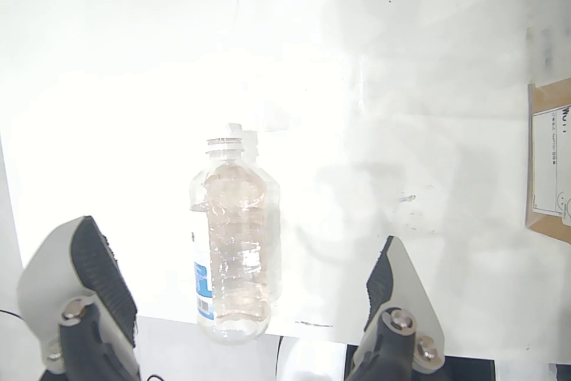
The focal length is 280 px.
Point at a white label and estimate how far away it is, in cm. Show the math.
Position in the image: (200, 232)
Opposite edges: (199, 212), (204, 318)
Size in the image = √((204 - 199)² + (318 - 212)²) = 106 px
Physical size ≈ 9.0 cm
Distance = focal length × physical size / size in the image = 280 × 9.0 / 106 = 23.8 cm
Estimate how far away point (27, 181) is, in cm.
31.6
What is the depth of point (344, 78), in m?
0.226
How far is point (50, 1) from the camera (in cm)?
26.1
